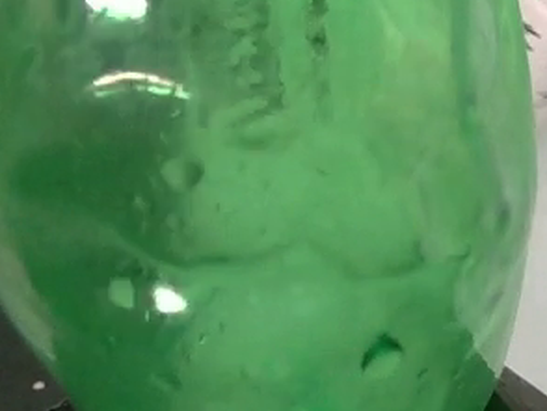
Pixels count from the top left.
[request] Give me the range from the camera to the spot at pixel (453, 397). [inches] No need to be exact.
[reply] 3 inches
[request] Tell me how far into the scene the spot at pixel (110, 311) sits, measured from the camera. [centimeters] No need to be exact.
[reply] 6 centimeters
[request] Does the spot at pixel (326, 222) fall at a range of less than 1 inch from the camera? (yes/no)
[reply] No
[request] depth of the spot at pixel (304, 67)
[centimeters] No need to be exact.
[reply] 6 centimeters
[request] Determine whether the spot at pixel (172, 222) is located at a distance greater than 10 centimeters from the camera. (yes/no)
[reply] No
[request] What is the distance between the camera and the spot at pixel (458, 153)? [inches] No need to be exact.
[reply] 3 inches
